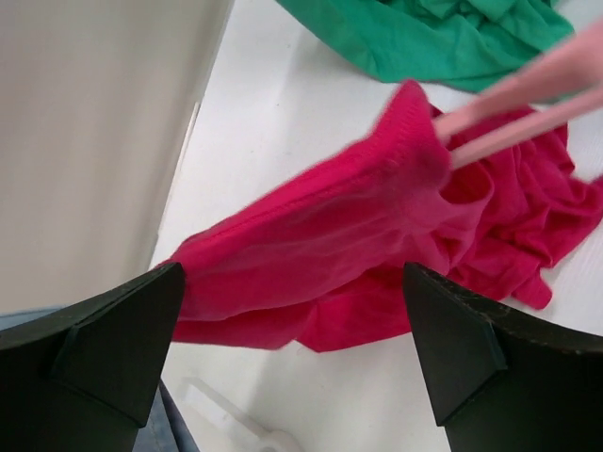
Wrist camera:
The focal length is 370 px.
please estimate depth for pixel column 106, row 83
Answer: 51.5 centimeters.
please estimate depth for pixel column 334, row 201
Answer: 12.8 centimeters.
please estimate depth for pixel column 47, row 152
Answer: 48.4 centimeters.
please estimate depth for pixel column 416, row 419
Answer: 38.0 centimeters.
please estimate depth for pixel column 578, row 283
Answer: 32.3 centimeters.
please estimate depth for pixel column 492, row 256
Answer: 31.1 centimeters.
